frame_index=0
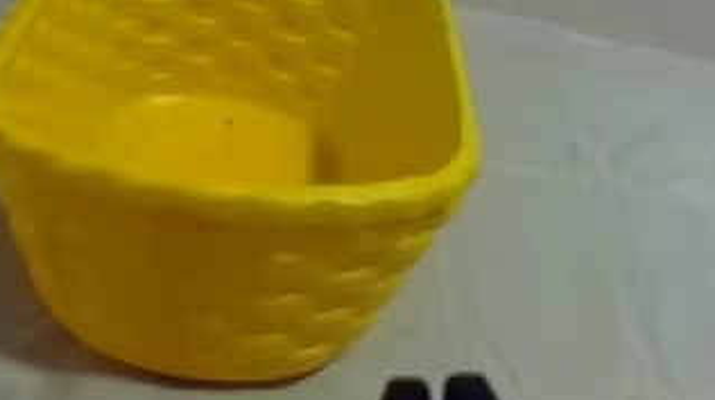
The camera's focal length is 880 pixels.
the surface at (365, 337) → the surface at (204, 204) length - 147 mm
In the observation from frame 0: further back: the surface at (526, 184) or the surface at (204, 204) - The surface at (526, 184)
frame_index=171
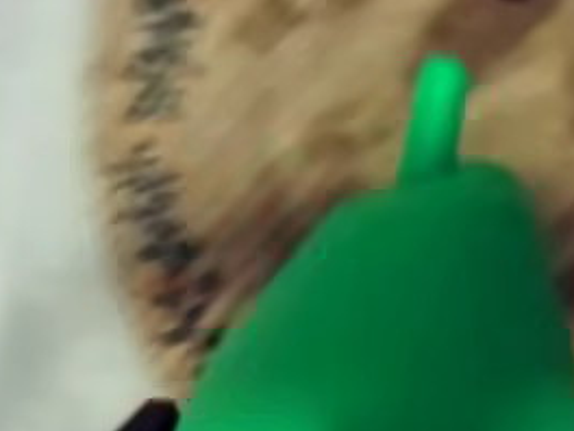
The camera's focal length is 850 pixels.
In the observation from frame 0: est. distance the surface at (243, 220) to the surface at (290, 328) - 65 mm
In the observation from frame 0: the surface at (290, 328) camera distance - 323 mm
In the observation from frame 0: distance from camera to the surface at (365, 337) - 392 mm
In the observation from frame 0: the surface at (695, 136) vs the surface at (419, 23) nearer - The surface at (419, 23)
